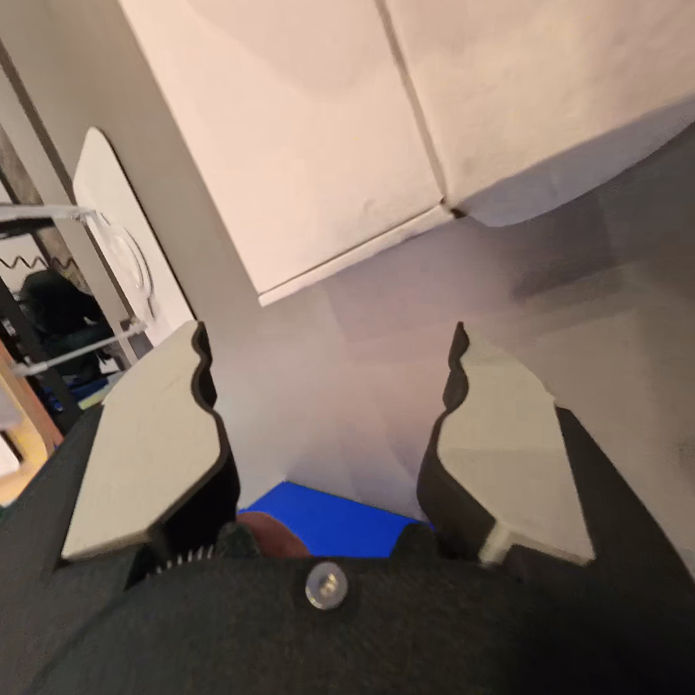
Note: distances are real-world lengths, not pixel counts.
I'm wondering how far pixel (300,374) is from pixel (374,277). About 0.116 m.
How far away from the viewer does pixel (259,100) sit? About 0.114 m.
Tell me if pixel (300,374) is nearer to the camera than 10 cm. No
